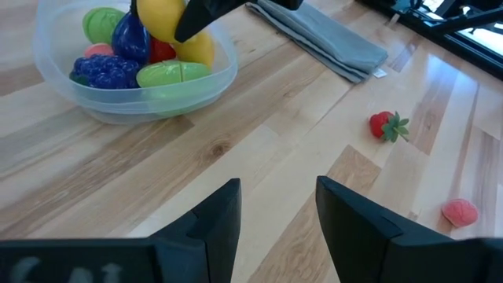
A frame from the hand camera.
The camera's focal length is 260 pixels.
<question>Is the arm lined up on the tupperware at x=118, y=106, give or take 4.7cm? Format: JSON</question>
<answer>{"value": false}</answer>
<question>How far ahead of your fingertips is the pink toy ball at x=460, y=211, counting only the way the gripper faces? Measure in centimeters. Format: JSON</question>
<answer>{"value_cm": 12.2}</answer>
<question>The pink toy ball at x=460, y=211 sideways from the fingers: how far? Measure in centimeters. Format: JSON Use signs: + is right.</question>
<answer>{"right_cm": 19.9}</answer>
<question>How far ahead, along the approach direction, is the tupperware at x=118, y=106 from the gripper fingers? Measure in centimeters. Format: JSON</question>
<answer>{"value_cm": 10.0}</answer>
